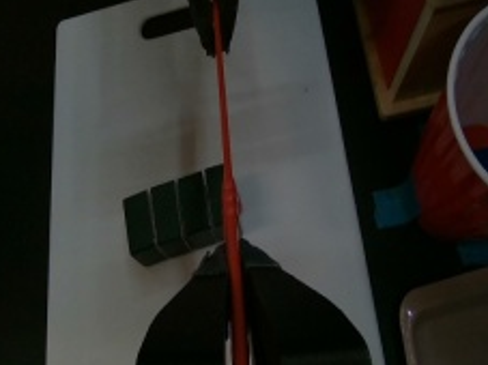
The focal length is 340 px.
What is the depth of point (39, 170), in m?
0.345
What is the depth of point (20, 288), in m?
0.316
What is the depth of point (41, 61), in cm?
38.2
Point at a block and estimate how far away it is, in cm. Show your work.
Position in the image: (140, 237)
Opposite edges: (127, 233), (154, 226)
Size in pixels = sqrt((154 - 127)**2 + (233 - 226)**2) = 28 px
True size ~ 2.3 cm
Depth = focal length * true size / size in pixels = 340 * 2.3 / 28 = 27.9 cm
